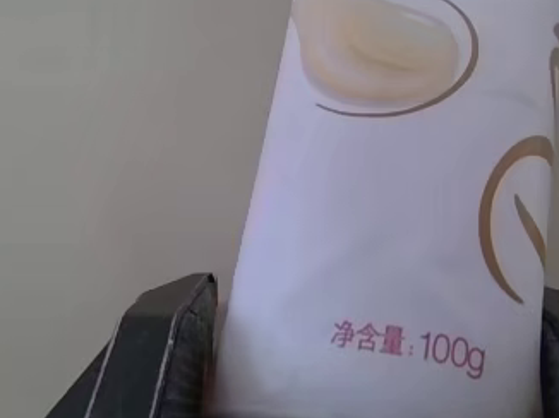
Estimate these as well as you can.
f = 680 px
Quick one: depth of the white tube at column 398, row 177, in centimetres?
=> Maybe 8.4 centimetres.
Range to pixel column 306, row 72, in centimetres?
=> Depth: 9.8 centimetres.
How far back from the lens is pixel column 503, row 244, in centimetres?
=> I'd say 8.0 centimetres.
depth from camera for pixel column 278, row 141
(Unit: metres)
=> Roughly 0.096 metres from the viewpoint.
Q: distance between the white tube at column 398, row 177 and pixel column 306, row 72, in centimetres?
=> My estimate is 2.4 centimetres.
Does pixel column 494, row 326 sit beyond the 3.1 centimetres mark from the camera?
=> Yes
